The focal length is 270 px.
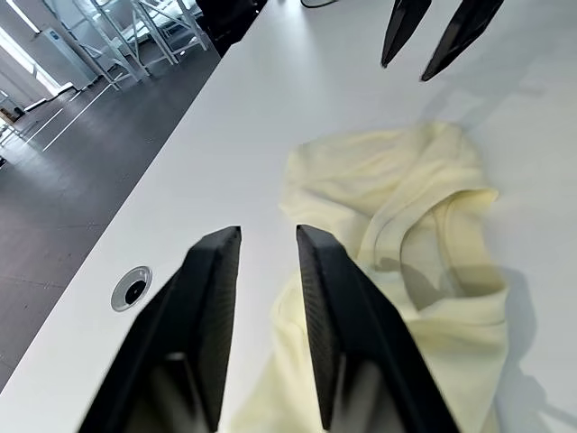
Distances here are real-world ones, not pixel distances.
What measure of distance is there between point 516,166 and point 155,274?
39.9 cm

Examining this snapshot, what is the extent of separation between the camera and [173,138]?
603 mm

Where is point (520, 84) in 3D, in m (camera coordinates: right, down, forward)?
(0.243, -0.150, 0.282)

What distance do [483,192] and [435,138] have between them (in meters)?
0.086

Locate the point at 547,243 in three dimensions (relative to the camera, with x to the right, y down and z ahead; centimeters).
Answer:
(17.8, 1.0, 18.6)

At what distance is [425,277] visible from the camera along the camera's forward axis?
0.664 feet

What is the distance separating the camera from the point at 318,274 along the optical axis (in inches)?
2.68

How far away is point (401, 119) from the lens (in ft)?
1.092

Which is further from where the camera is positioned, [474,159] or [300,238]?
[474,159]

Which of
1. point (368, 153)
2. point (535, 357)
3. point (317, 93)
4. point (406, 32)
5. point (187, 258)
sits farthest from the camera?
point (317, 93)

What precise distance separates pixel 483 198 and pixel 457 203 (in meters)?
0.019

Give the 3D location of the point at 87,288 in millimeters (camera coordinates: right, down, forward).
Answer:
(-289, 86, 397)

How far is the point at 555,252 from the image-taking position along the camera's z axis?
18.1cm

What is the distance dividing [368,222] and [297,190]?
0.112m

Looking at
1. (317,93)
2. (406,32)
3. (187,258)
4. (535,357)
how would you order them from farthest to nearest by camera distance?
1. (317,93)
2. (406,32)
3. (535,357)
4. (187,258)

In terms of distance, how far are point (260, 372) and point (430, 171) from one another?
227 mm

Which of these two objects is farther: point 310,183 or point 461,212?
point 310,183

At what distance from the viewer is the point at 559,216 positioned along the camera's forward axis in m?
0.193

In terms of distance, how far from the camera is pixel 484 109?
0.929ft

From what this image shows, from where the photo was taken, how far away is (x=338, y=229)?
258 mm

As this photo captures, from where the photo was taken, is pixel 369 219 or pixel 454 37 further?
pixel 369 219

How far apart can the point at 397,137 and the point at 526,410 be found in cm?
26.2

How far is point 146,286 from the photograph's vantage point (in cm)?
34.5
